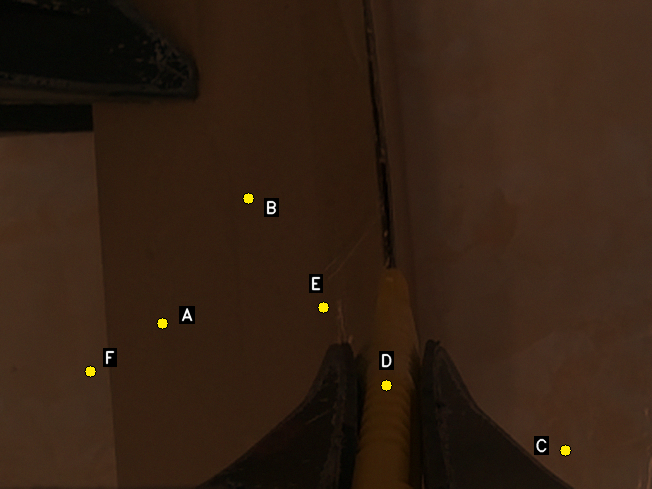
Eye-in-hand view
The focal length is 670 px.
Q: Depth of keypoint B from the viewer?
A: 21.1 cm
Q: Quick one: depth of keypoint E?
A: 20.2 cm
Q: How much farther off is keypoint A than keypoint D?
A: 9.6 cm
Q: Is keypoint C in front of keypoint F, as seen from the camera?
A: yes
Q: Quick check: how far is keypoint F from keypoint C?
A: 18.6 cm
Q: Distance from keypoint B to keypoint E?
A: 4.1 cm
